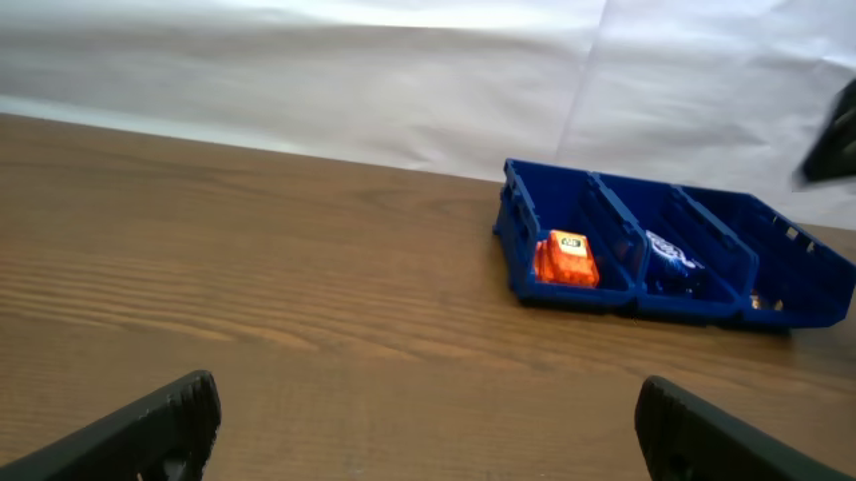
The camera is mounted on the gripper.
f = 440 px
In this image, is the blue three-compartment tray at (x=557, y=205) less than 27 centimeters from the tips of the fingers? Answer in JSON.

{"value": false}

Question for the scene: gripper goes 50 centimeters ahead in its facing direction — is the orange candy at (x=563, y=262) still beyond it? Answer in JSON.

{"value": false}

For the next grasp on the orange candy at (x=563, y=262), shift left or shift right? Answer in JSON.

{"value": "right"}

